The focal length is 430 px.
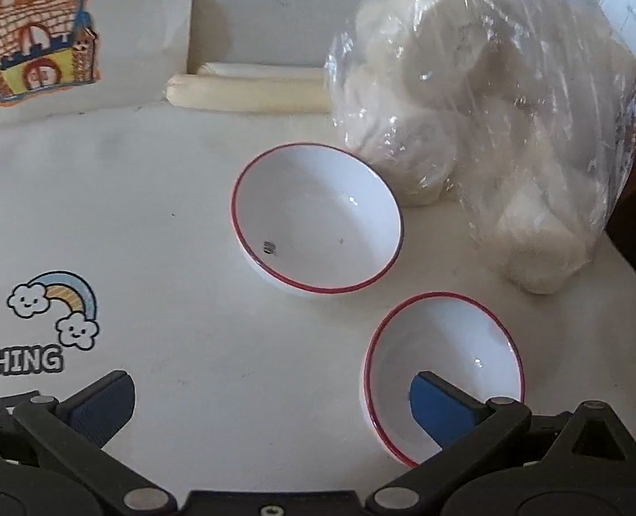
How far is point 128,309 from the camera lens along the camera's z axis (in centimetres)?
20.2

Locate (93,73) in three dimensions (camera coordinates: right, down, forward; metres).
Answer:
(-0.142, -0.123, 0.231)

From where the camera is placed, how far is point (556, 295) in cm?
27.0

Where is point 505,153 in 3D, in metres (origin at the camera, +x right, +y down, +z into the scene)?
(0.107, -0.059, 0.220)

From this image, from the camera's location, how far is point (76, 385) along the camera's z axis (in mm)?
177

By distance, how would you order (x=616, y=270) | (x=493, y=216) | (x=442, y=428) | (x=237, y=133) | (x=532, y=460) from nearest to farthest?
1. (x=532, y=460)
2. (x=442, y=428)
3. (x=493, y=216)
4. (x=237, y=133)
5. (x=616, y=270)

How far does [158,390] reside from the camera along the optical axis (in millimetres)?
188

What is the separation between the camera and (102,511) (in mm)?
48

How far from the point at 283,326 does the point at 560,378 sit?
18.6cm

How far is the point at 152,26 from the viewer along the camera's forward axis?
220mm

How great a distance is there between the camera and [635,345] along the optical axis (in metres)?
0.269

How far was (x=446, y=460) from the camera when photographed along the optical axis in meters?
0.070

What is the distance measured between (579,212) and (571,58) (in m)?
0.081

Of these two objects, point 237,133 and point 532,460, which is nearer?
point 532,460

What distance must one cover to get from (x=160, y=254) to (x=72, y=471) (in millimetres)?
173

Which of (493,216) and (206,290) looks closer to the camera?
(206,290)

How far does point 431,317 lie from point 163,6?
0.767ft

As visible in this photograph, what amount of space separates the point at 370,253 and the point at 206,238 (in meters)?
0.090

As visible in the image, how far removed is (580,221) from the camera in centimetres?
19.7

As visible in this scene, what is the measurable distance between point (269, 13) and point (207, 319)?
0.195 m

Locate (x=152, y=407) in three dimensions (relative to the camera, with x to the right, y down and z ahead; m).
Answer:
(-0.078, 0.072, 0.183)

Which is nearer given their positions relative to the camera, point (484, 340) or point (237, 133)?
point (484, 340)

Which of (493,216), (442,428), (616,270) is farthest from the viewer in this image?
(616,270)
